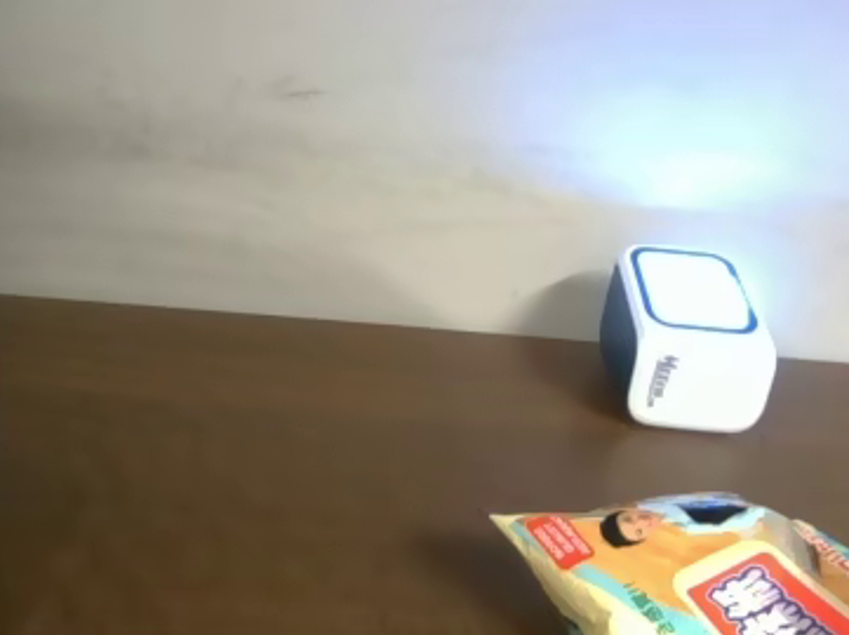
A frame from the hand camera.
estimated width of the scanner = 11.5 cm
the scanner seen at [687, 342] to the yellow bag seen at [744, 626] straight line = 24.2 cm
